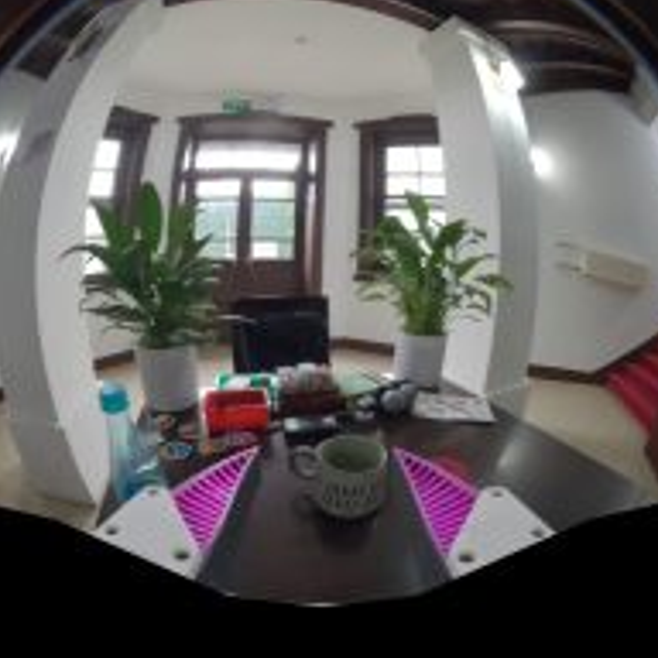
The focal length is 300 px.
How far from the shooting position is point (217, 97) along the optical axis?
268.7 centimetres

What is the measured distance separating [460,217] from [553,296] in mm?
2122

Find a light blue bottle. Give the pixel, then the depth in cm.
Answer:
(118, 440), 21.6 cm

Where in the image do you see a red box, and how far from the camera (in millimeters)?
(238, 409), 570 millimeters

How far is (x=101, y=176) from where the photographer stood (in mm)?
2318

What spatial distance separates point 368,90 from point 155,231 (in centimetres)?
349.7

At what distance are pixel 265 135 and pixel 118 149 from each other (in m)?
1.978

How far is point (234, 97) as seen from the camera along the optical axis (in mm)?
2756

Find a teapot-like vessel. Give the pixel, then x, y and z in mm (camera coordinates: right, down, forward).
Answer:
(306,388), at (-54, 145, 717)

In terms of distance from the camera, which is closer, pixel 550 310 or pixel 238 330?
pixel 238 330

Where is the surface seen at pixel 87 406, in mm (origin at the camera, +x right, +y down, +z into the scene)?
(-1261, 397, 1132)

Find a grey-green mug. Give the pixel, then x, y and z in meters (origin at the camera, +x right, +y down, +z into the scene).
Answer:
(347, 474), at (0.024, 0.178, 0.337)

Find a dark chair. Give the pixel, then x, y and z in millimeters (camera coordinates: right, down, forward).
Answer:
[279, 330], at (-196, 6, 1175)

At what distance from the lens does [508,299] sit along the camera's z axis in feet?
4.225

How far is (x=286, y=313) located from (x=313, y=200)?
267.2 centimetres

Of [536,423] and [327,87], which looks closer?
[536,423]

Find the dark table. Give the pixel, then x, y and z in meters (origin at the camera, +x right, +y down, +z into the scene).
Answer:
(317,563), at (-0.013, 0.270, 0.265)

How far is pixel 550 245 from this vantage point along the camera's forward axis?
2496mm

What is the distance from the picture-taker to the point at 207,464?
453 millimetres

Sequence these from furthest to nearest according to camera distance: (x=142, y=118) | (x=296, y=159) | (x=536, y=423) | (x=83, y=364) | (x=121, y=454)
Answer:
(x=296, y=159) → (x=142, y=118) → (x=536, y=423) → (x=83, y=364) → (x=121, y=454)

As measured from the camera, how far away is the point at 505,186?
1173 millimetres

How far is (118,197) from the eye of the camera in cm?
265.3

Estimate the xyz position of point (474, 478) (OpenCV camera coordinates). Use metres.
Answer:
(0.249, 0.251, 0.418)
